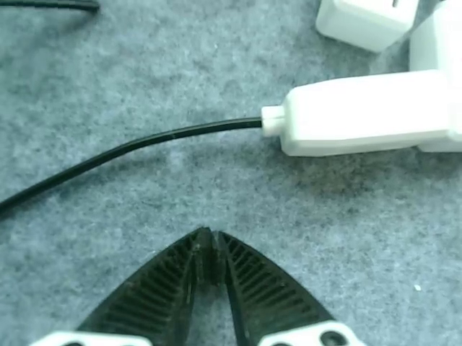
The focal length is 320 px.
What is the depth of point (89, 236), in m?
0.117
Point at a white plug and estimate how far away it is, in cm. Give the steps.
Pixel: (368, 24)
Edges: (316, 25), (411, 25)
Apparent size = 411 - 316 = 95 px
Real size ≈ 3.3 cm
Depth = focal length * real size / apparent size = 320 * 3.3 / 95 = 11.1 cm
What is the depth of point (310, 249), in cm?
12.2
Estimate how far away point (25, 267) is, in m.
0.115
